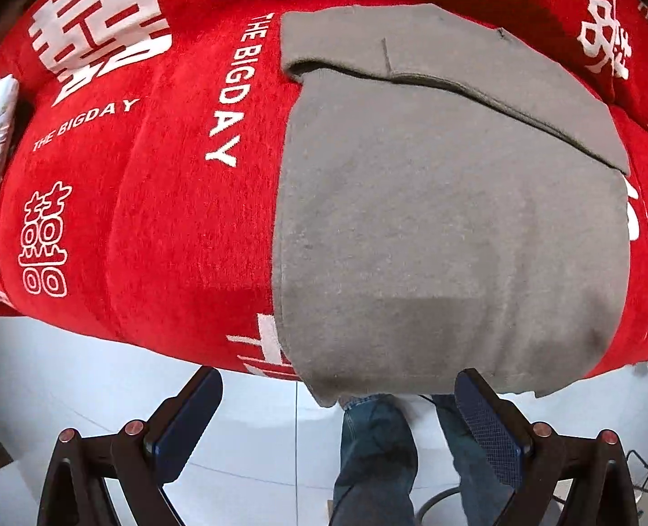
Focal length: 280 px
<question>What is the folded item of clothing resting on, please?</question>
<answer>Red fabric with white printing</answer>
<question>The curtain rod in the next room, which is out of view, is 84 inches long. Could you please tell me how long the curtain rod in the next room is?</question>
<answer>The curtain rod in the next room is 84 inches long.</answer>
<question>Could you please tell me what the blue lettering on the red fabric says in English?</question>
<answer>The lettering is white: "THE BIGDAY".</answer>
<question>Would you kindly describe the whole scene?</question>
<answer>A folded grey garment lies on red fabric printed with white characters and English words. Two dark gripper jaws reach in from the bottom of the view. Between them, someone's legs in blue jeans can be seen over a pale tiled floor.</answer>
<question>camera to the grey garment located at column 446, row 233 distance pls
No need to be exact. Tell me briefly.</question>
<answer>About 188 mm from the camera.</answer>
